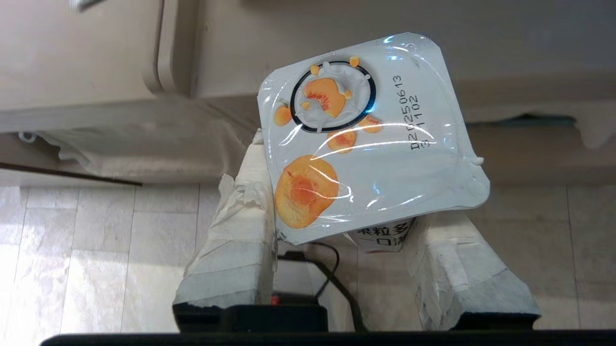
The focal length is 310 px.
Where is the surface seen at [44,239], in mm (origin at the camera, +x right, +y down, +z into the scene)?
(-1300, 324, 1497)

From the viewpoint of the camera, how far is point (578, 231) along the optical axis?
939mm

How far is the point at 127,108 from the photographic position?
325 millimetres

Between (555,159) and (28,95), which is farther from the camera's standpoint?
(555,159)

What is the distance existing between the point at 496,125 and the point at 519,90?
481mm

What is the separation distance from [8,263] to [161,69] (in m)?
1.98

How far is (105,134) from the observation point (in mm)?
835

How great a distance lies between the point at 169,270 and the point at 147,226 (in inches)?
8.45

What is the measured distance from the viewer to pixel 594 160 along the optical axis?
24.16 inches

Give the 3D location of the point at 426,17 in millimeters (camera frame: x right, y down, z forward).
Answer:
(89, -121, 238)

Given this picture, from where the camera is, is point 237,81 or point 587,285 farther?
point 587,285

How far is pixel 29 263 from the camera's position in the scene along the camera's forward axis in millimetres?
1518

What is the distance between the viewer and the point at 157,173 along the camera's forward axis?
87.6 centimetres

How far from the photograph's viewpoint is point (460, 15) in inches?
9.14

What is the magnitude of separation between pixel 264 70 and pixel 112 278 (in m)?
1.51

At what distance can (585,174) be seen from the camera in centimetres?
71.0

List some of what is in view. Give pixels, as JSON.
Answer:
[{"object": "cup", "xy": [370, 144]}]

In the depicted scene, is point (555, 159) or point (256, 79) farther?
point (555, 159)
